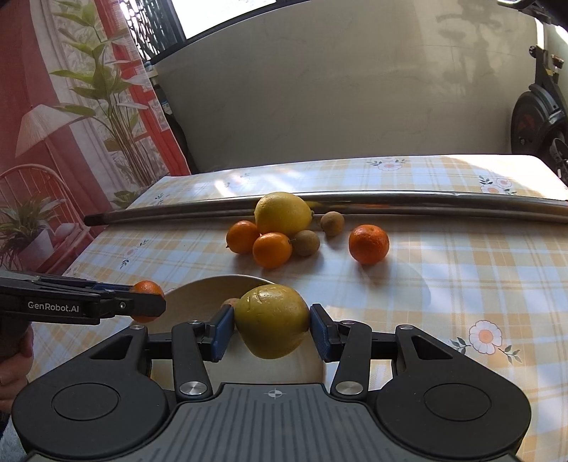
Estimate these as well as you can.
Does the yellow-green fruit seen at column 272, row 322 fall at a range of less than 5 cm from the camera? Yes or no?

No

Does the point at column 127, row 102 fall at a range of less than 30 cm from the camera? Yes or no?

No

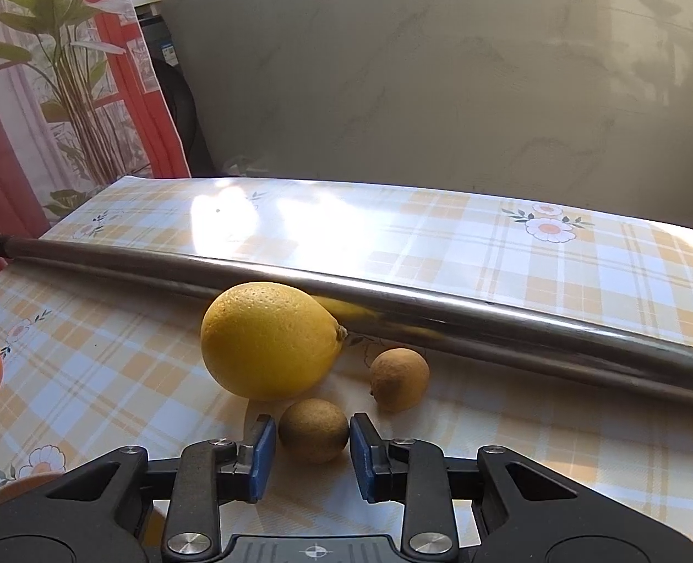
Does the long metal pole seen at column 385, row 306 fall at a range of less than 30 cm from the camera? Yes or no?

Yes

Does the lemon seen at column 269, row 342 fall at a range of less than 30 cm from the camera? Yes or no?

Yes

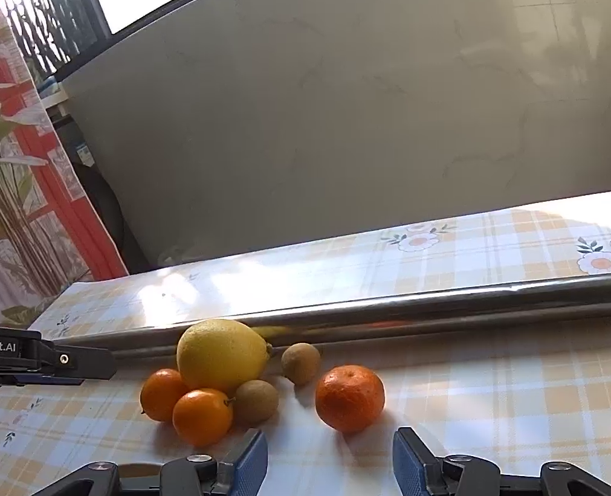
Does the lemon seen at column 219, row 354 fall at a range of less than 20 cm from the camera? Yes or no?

No

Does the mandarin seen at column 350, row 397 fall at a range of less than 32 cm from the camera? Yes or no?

Yes

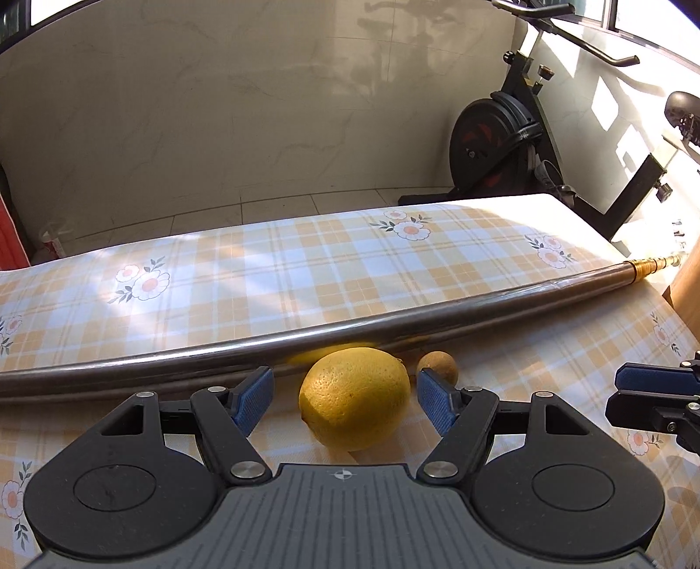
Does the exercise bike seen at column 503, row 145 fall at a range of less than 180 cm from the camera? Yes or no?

Yes

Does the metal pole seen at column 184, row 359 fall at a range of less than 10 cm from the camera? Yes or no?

No

